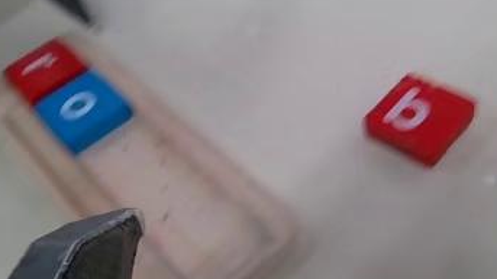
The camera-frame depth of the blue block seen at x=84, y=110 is 0.23 meters.
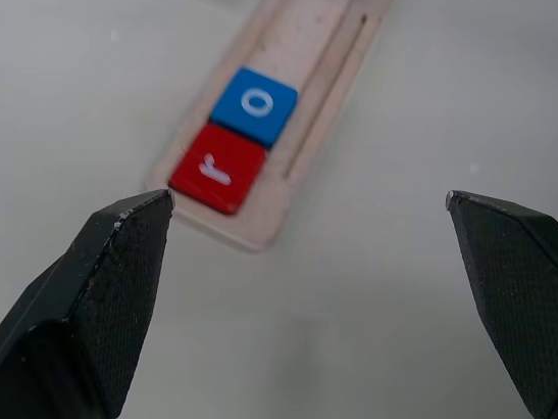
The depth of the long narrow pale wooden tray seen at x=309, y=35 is 0.20 meters.
